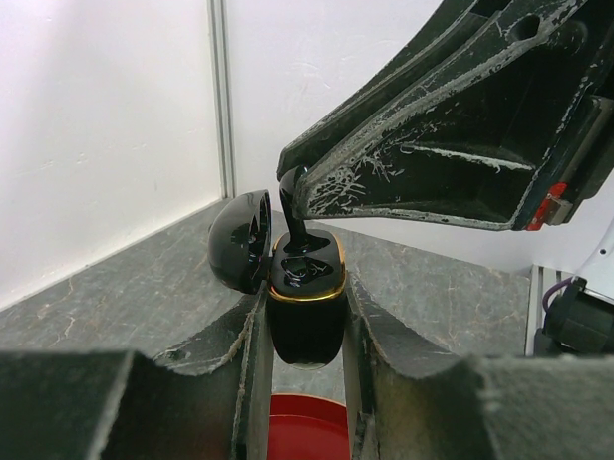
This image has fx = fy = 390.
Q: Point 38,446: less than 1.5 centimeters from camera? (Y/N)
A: N
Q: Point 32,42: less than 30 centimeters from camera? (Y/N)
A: N
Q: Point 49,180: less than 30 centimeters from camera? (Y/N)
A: N
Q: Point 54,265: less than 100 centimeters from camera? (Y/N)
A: Y
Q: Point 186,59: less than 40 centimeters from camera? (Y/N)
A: N
